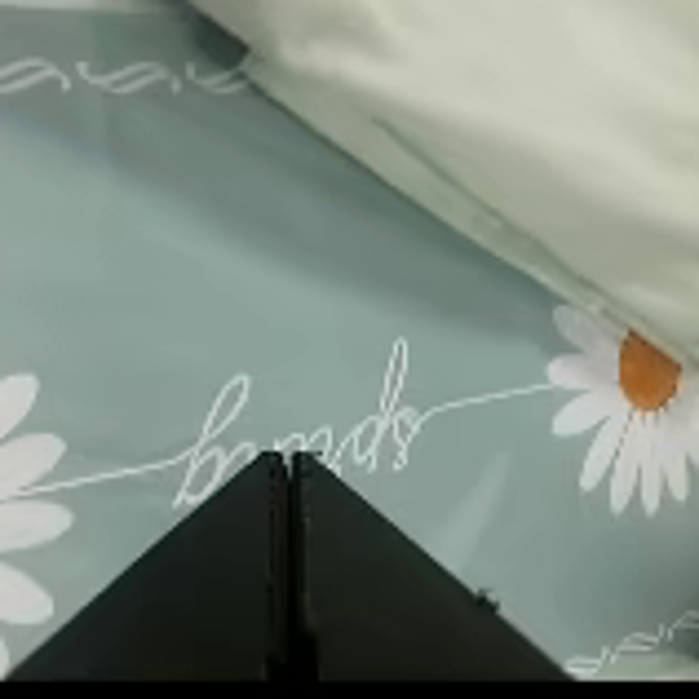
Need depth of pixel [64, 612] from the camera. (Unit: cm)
It's about 30.3cm away.

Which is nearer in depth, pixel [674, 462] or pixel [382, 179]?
pixel [382, 179]

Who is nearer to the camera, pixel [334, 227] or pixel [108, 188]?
That would be pixel [108, 188].

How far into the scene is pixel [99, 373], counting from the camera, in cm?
Its depth is about 30.7cm.

